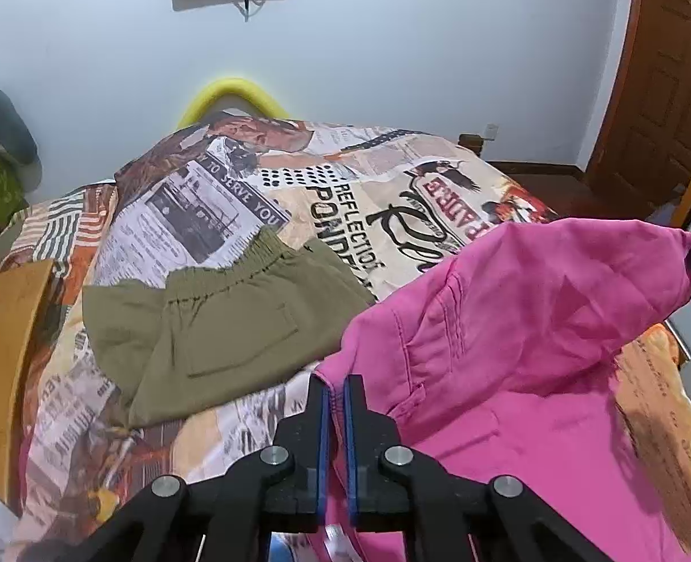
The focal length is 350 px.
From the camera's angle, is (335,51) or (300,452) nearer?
(300,452)

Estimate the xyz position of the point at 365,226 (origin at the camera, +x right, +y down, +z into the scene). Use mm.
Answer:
(29, -79, 505)

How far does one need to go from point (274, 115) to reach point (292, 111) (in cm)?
8.1

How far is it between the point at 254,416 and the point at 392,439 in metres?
0.221

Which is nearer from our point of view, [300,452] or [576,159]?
[300,452]

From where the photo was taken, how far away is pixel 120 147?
3.729 ft

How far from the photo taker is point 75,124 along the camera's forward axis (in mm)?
979

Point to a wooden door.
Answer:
[671, 73]

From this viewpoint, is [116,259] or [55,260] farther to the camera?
[55,260]

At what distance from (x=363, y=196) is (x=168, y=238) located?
303 millimetres

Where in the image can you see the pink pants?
[534,353]

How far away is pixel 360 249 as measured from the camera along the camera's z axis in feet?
1.575

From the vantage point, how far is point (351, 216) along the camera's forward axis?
0.511 meters

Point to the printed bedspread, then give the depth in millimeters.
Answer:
(278, 181), 519 millimeters

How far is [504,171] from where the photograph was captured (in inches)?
71.39

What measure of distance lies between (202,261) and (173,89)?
1.029 metres

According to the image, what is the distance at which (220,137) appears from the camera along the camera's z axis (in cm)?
56.2

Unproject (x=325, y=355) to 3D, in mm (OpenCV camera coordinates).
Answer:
(-18, 66, 308)

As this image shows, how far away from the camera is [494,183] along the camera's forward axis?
1.706ft

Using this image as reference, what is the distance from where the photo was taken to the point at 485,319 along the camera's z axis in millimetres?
165
